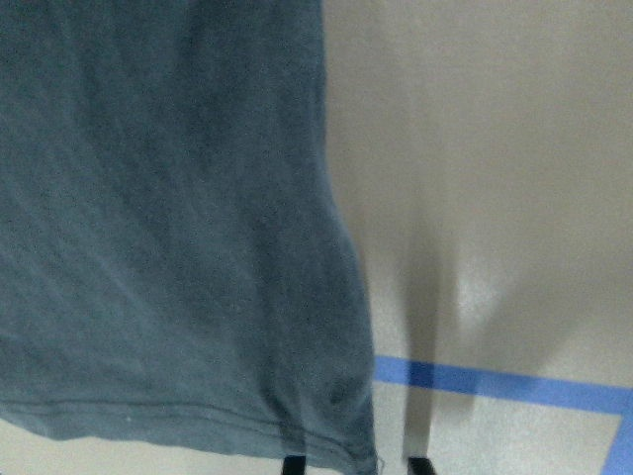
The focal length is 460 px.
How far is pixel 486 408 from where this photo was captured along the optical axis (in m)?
0.14

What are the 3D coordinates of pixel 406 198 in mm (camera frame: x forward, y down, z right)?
(115, -9, 22)

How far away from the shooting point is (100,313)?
6.05 inches

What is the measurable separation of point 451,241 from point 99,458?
0.599ft

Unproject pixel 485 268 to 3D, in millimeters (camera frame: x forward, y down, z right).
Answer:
(118, 8, 43)

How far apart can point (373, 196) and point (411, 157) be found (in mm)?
14

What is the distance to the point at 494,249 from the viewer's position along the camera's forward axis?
115mm

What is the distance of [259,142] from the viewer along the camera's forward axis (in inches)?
4.45

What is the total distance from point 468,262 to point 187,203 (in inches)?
3.03

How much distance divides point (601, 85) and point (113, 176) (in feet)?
0.40

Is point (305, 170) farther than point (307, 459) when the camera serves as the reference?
No

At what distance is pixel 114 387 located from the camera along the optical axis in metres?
0.17

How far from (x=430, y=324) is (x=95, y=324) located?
0.11 m

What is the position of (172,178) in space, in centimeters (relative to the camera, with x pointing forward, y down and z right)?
(12.4, -1.6, -3.9)

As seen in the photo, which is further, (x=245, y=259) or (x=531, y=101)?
(x=245, y=259)

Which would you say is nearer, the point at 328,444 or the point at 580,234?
the point at 580,234

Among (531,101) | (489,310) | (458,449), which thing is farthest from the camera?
(458,449)

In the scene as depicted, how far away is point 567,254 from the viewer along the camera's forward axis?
0.11 meters

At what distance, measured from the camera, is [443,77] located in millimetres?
101

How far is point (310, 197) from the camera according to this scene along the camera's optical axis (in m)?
0.12

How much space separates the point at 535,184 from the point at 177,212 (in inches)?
3.65

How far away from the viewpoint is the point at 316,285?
0.415ft

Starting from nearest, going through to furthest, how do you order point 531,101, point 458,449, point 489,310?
point 531,101 → point 489,310 → point 458,449
